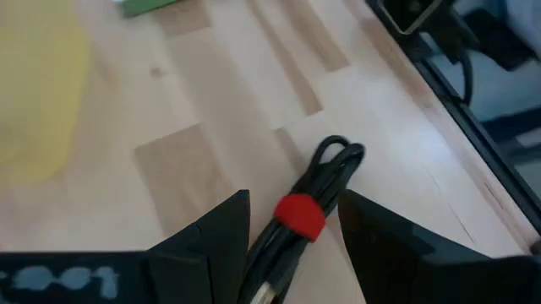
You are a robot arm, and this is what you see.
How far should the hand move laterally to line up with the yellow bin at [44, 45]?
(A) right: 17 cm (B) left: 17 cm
(B)
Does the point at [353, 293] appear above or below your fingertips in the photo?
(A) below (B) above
(A)
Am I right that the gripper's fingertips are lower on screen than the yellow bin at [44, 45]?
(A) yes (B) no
(A)
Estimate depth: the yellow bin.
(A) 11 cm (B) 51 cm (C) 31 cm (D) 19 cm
(D)
